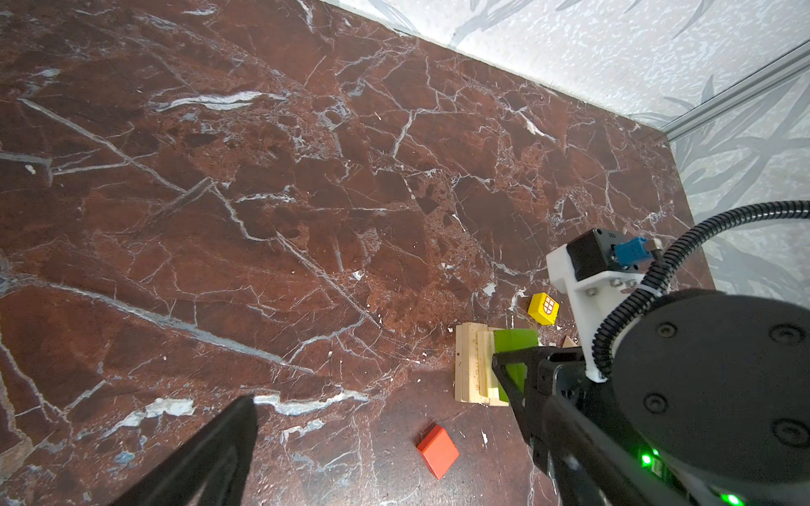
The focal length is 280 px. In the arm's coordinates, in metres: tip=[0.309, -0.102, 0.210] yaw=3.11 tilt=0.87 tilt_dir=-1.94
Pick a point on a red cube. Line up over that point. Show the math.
Red cube: at (437, 448)
Going straight down, the gripper lands at: (323, 380)
Offset right in the image ≈ 0.113 m
Offset up in the image ≈ -0.060 m
Image right, in the arm's axes = (cos(yaw), sin(yaw)) = (cos(3.11), sin(3.11)) = (-1.000, 0.032)
Image up, in the arm's axes = (-sin(yaw), cos(yaw)) = (-0.032, -1.000)
Move = offset right × image right + offset up × image up = 0.113 × (-1.000, 0.032) + (-0.060) × (-0.032, -1.000) = (-0.111, 0.064) m
Goal = tip + move = (0.309, -0.102) + (-0.111, 0.064) = (0.198, -0.038) m
Distance to move = √((-0.111)² + 0.064²) = 0.128 m
Lined up before the move (within 0.02 m)? 0.128 ≥ 0.02, so no
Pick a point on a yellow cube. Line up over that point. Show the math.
Yellow cube: at (544, 308)
Going straight down, the gripper lands at: (323, 380)
Offset right in the image ≈ 0.271 m
Offset up in the image ≈ 0.075 m
Image right, in the arm's axes = (cos(yaw), sin(yaw)) = (cos(3.11), sin(3.11)) = (-1.000, 0.032)
Image up, in the arm's axes = (-sin(yaw), cos(yaw)) = (-0.032, -1.000)
Move = offset right × image right + offset up × image up = 0.271 × (-1.000, 0.032) + 0.075 × (-0.032, -1.000) = (-0.273, -0.066) m
Goal = tip + move = (0.309, -0.102) + (-0.273, -0.066) = (0.036, -0.168) m
Distance to move = √((-0.273)² + (-0.066)²) = 0.281 m
Lined up before the move (within 0.02 m)? 0.281 ≥ 0.02, so no
